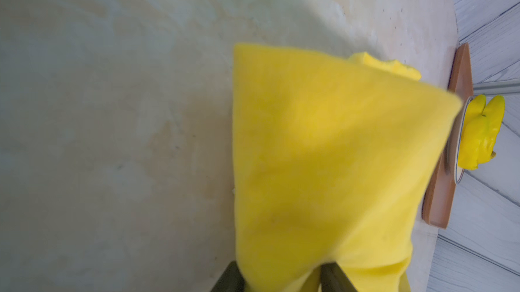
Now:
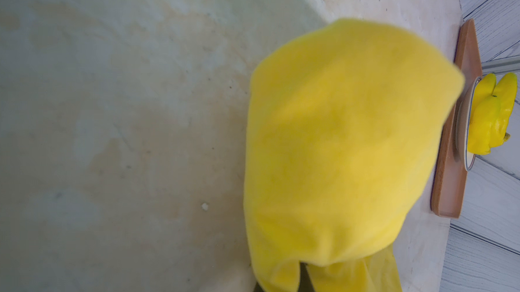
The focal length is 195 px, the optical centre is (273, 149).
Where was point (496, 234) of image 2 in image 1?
[479, 246]
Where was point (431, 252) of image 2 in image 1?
[419, 259]
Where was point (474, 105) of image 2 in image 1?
[465, 122]
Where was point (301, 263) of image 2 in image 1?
moved
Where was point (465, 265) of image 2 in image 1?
[449, 274]
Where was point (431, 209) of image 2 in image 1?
[422, 218]
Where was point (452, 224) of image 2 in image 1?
[439, 235]
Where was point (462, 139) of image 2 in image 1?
[453, 154]
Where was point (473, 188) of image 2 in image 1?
[460, 201]
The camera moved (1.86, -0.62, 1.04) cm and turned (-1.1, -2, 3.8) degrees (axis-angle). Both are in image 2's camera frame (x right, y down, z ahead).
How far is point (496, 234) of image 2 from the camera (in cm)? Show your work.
In image 1: (479, 246)
Lens distortion: small, but non-square pixels can throw off triangulation
Depth: about 50.6 cm
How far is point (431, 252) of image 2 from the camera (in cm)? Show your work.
In image 1: (419, 259)
Lens distortion: small, but non-square pixels can throw off triangulation
Depth: about 42.9 cm
